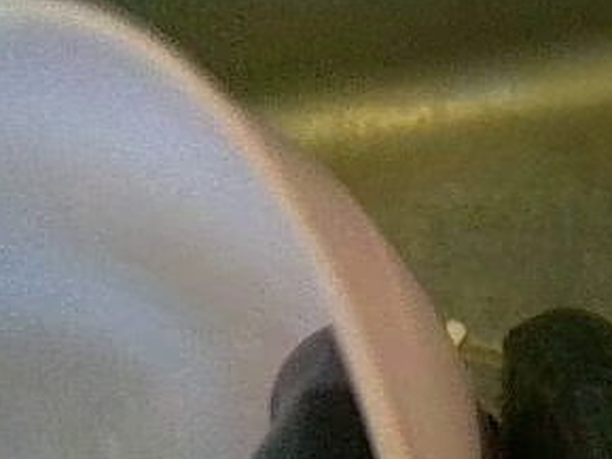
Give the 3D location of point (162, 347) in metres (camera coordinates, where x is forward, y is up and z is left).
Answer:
(0.133, -0.019, 0.022)

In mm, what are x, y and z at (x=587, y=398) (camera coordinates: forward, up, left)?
(65, -13, -22)

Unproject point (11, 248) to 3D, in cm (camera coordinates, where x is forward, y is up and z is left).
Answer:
(13.5, -0.3, 4.5)

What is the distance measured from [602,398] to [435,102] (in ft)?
0.809

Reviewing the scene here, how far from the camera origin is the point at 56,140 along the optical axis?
0.119 meters

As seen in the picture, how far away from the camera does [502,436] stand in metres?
0.074

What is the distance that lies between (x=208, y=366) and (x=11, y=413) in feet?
0.129

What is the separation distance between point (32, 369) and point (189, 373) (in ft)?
0.096

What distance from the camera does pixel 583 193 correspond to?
0.937ft

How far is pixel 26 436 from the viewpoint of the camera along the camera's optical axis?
0.145 meters

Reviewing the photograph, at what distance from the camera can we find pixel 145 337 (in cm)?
13.5

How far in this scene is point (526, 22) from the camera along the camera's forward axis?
0.913 feet

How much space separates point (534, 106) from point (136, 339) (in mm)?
202

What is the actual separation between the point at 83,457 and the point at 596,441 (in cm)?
10.2

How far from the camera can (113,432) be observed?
0.459 ft

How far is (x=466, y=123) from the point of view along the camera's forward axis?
0.994ft

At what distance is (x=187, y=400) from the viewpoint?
13.2 cm
